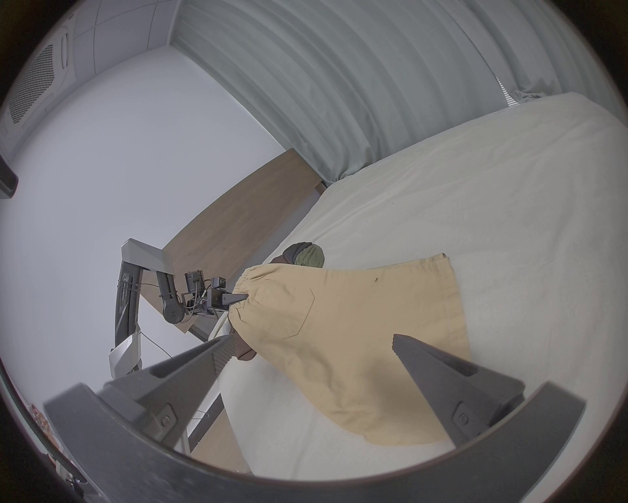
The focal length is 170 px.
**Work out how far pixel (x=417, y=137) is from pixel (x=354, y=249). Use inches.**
37.6in or so.

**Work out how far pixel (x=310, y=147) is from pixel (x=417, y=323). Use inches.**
56.9in or so.

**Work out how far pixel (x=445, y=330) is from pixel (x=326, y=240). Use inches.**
20.0in or so.

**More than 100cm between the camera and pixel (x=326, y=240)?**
No.

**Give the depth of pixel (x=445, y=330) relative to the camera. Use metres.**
It's about 0.173m away.

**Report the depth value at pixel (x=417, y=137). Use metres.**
0.827m, roughly.

